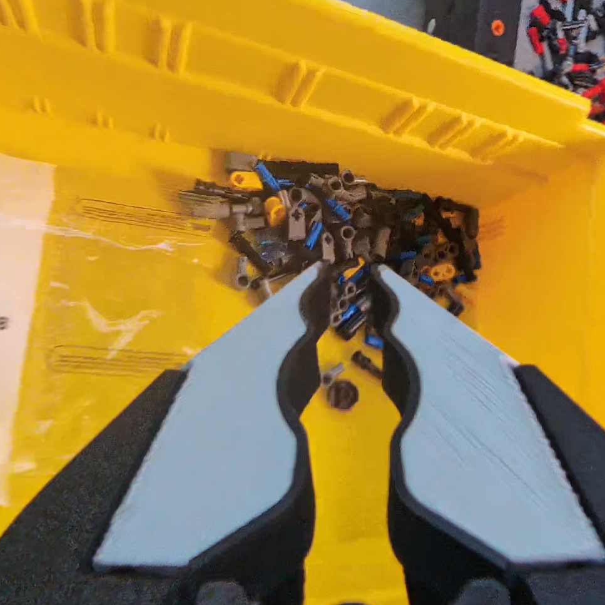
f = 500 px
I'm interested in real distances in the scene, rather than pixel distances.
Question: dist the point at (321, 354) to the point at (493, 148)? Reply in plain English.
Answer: The straight-line distance between the point at (321, 354) and the point at (493, 148) is 12.5 cm.

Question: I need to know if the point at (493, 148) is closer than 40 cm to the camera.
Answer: yes

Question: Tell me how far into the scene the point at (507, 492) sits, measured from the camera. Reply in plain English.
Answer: In this image, the depth of the point at (507, 492) is roughly 6.8 cm.

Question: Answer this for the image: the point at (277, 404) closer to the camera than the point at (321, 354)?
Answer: yes

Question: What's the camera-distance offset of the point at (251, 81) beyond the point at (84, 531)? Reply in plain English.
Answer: The depth of the point at (251, 81) minus the depth of the point at (84, 531) comes out to 13.1 cm.

